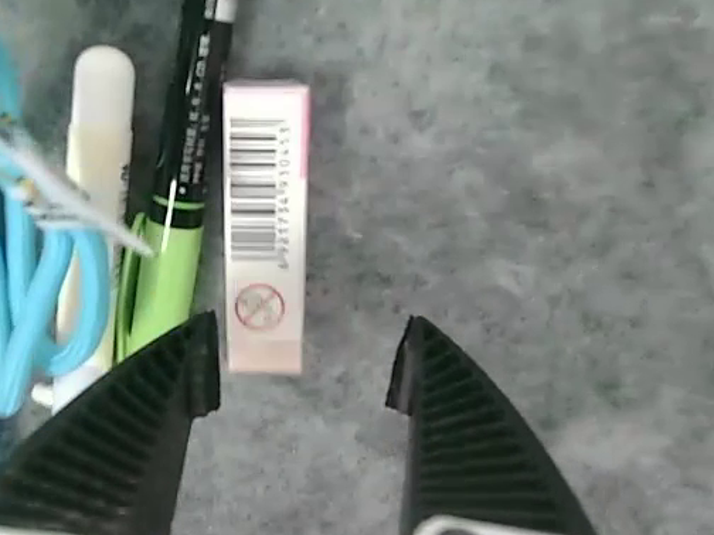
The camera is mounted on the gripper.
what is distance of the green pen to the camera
12.5 cm.

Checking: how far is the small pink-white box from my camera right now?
12.6 cm.

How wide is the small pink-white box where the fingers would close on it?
1.6 cm.

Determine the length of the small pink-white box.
5.9 cm.

